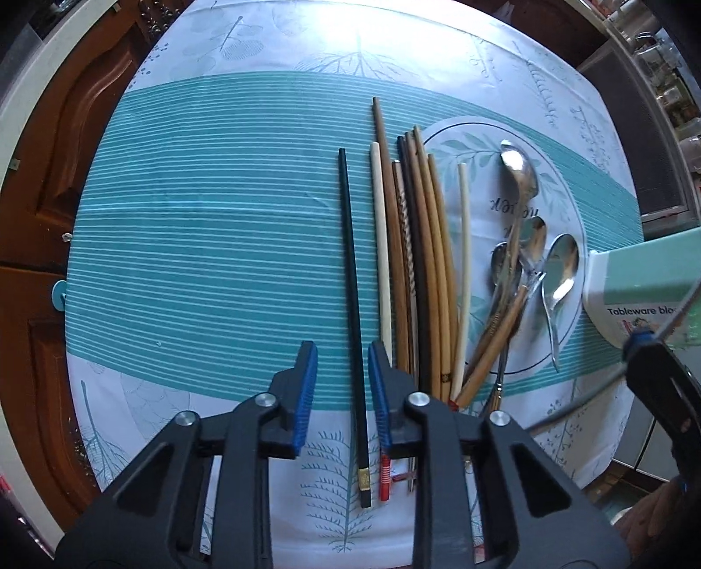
| the spot at column 231, row 244 depth from viewpoint | 178 mm |
| depth reading for the spot at column 131, row 286 | 166 mm |
| the spot at column 343, row 451 camera distance | 172 mm |
